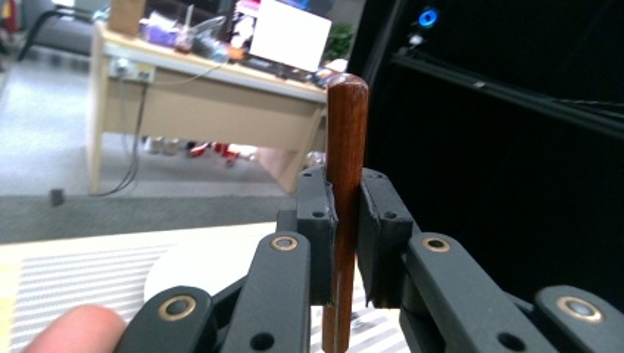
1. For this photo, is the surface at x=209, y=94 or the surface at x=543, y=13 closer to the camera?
Closer: the surface at x=543, y=13
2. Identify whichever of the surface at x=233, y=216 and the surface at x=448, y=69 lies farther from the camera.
Farther: the surface at x=233, y=216
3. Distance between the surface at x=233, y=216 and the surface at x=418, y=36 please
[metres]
Just about 1.27 metres.
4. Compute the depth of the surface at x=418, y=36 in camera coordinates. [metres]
About 1.33 metres.
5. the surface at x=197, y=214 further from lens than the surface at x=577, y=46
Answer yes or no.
Yes
